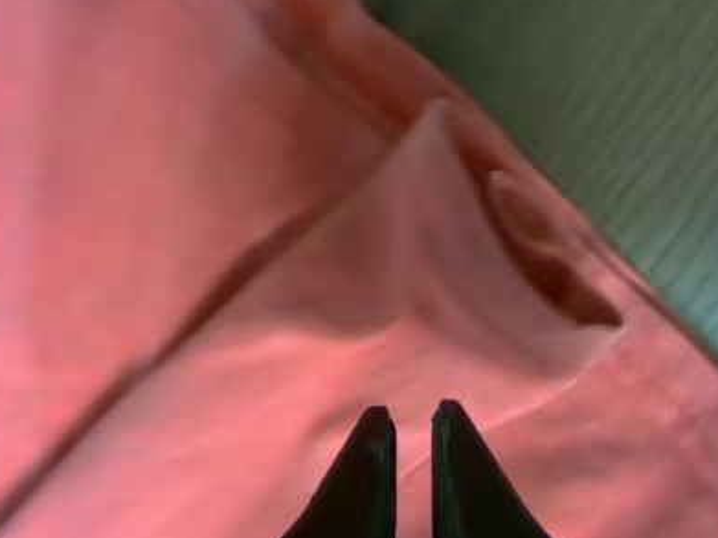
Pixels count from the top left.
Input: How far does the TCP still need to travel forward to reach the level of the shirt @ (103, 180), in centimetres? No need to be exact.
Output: 9 cm forward.
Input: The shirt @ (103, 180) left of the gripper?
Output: Yes.
